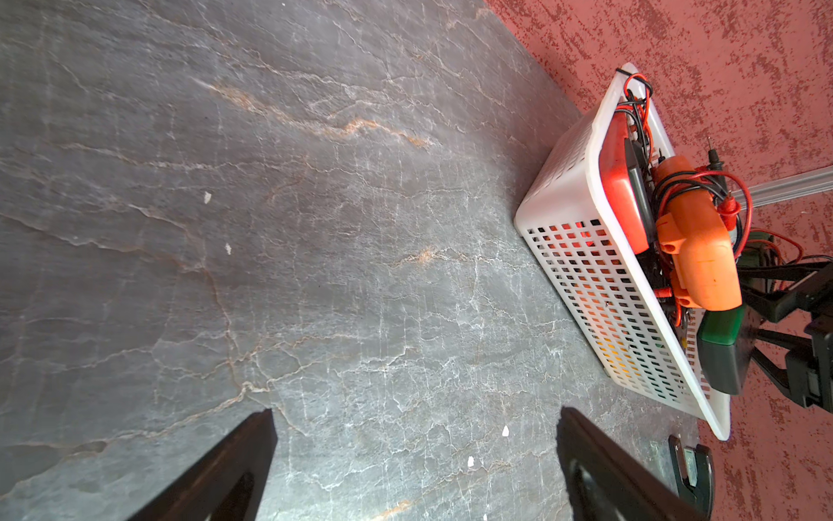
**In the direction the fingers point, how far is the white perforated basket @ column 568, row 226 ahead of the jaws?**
Projected onto the approach axis, the distance from the fingertips to the white perforated basket @ column 568, row 226 comes to 19.3cm.

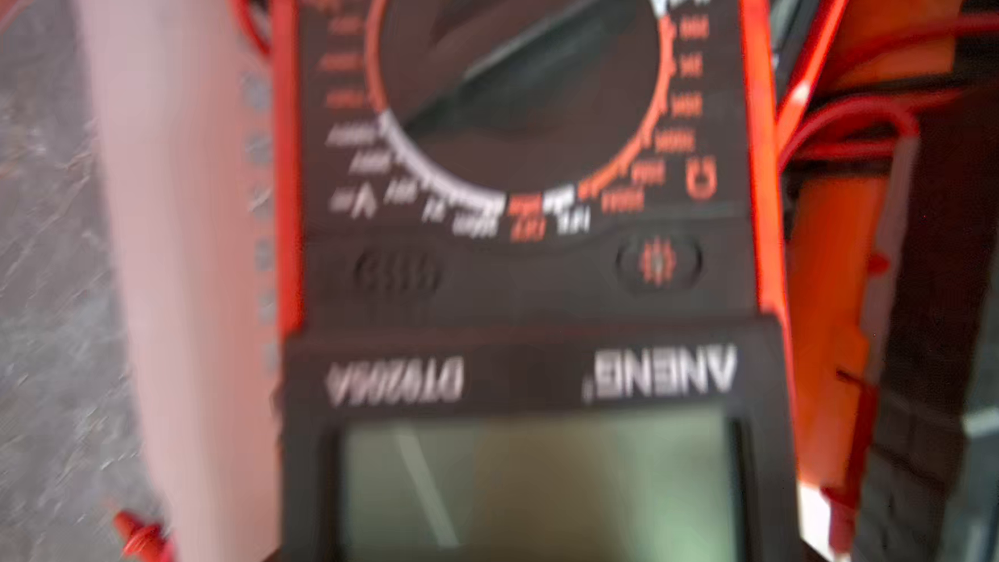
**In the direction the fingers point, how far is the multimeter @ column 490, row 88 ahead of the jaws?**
Projected onto the approach axis, the distance from the fingertips to the multimeter @ column 490, row 88 comes to 0.7cm.

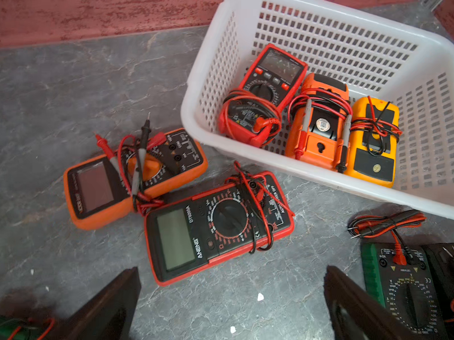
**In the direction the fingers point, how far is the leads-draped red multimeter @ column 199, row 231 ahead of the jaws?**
Projected onto the approach axis, the distance from the fingertips to the leads-draped red multimeter @ column 199, row 231 comes to 11.8cm.

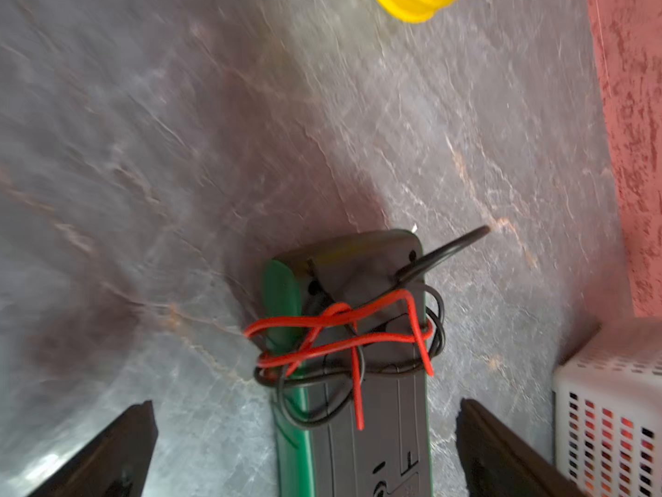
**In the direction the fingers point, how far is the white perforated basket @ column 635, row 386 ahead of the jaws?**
Projected onto the approach axis, the distance from the fingertips to the white perforated basket @ column 635, row 386 comes to 13.0cm.

